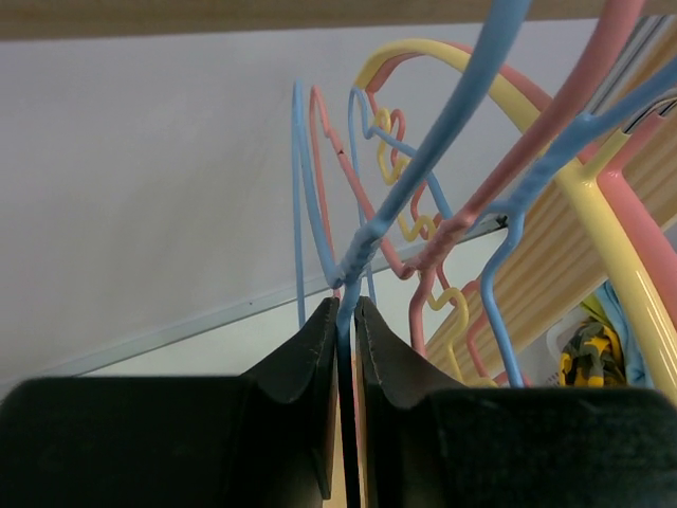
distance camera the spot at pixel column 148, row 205 Looks like 41.8cm.
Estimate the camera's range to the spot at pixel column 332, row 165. Close to 50.8cm.
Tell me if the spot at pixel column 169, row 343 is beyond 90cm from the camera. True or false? False.
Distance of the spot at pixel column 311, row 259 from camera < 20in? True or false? False.
